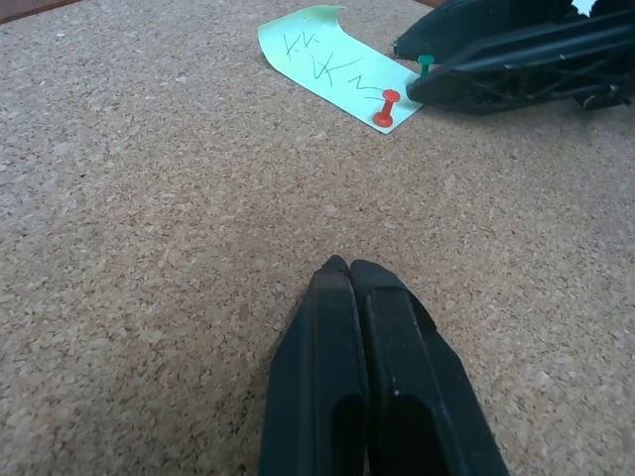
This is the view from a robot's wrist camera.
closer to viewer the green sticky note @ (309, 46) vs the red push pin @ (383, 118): red push pin
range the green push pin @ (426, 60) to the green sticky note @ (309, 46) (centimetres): 6
